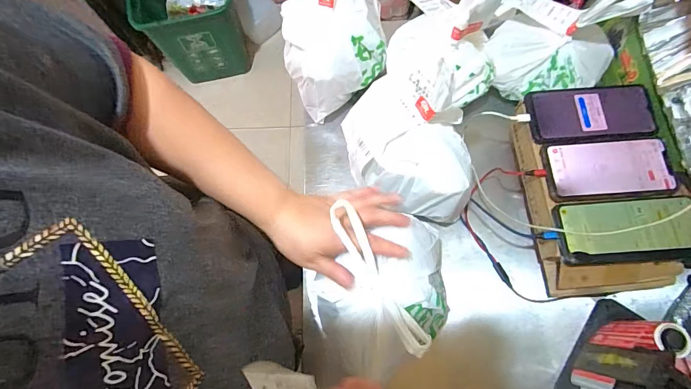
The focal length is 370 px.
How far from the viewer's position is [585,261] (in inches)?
17.74

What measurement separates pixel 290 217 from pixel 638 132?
0.461 meters

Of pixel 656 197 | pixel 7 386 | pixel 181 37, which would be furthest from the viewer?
pixel 181 37

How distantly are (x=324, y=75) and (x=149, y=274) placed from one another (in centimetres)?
39.5

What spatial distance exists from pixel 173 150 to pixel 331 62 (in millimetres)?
283

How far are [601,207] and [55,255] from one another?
53.8 centimetres

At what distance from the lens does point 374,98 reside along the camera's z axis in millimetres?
523

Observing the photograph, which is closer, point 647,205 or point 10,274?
point 10,274

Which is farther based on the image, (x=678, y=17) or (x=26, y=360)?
(x=678, y=17)

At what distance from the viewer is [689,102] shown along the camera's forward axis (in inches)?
20.57

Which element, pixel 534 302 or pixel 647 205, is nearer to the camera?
pixel 647 205

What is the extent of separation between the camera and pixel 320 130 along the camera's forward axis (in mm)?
647

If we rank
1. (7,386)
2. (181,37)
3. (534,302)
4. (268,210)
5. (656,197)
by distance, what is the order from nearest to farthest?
(7,386)
(268,210)
(656,197)
(534,302)
(181,37)

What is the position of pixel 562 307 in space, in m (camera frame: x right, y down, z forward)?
(0.308, 0.159, 0.526)

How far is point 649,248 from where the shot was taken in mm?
442

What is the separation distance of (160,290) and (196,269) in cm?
3.7

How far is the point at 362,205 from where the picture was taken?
1.465 feet

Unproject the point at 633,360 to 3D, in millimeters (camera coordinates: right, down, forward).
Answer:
(305, 176, 394)

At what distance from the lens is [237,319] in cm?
31.2

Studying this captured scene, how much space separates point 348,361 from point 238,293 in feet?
0.575

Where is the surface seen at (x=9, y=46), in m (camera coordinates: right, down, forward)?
(-0.211, -0.093, 0.234)

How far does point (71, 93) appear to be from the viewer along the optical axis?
27.5 cm

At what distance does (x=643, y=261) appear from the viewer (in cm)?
44.8
